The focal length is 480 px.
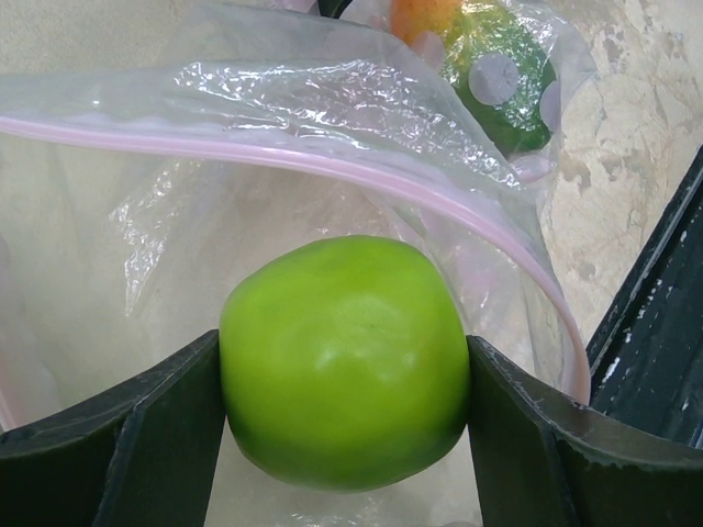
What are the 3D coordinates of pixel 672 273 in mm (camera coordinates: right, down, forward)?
(201, 6, 286)

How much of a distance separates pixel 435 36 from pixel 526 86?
54mm

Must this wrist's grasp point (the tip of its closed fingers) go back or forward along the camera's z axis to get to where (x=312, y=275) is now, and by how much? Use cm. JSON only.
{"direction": "back", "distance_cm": 2.8}

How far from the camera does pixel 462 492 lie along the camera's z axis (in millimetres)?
221

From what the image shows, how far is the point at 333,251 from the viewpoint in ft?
0.42

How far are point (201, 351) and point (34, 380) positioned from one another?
0.12 metres

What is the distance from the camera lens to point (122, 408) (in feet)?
0.29

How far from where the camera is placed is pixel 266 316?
11.6 cm

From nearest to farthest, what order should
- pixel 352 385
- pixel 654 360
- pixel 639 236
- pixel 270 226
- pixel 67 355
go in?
pixel 352 385, pixel 67 355, pixel 270 226, pixel 654 360, pixel 639 236

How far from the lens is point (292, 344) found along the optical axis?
110 millimetres

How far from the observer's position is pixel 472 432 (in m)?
0.13

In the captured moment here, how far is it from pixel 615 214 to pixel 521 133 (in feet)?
0.32

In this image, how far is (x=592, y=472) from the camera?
6.0 cm

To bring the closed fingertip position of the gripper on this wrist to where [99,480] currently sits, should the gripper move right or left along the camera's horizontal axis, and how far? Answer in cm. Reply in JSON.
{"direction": "left", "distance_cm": 3.9}

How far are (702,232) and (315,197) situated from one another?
257 millimetres

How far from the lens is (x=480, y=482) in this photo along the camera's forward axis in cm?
12.2

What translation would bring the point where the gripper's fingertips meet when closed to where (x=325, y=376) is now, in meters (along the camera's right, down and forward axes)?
(-0.005, 0.000, -0.042)

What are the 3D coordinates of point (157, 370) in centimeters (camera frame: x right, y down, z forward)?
(-4.4, 2.4, 11.0)

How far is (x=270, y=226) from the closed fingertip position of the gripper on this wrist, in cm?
10.9

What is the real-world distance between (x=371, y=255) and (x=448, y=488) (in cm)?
14.9

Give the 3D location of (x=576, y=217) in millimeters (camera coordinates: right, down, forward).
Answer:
(139, -28, 286)

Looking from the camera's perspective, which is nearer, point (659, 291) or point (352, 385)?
point (352, 385)

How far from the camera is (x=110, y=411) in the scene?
87 millimetres

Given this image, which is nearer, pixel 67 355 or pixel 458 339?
pixel 458 339

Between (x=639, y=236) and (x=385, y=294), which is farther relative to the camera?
(x=639, y=236)

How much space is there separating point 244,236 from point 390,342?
144 millimetres

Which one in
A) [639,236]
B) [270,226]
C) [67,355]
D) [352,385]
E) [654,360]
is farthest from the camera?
[639,236]
